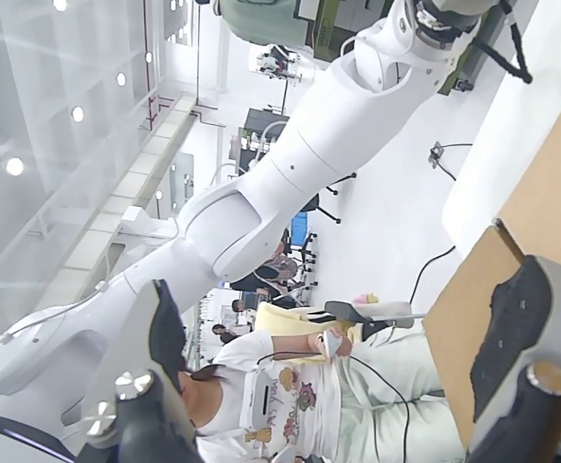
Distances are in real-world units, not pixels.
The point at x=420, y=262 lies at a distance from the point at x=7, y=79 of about 5.04 m.
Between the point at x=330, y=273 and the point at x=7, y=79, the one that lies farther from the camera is the point at x=7, y=79.
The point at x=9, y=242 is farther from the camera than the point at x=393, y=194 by 2.55 m.
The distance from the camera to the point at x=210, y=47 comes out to 5.97 m.
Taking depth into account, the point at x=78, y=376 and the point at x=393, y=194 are 2.12 m apart.
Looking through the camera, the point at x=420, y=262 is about 1.79 m away.
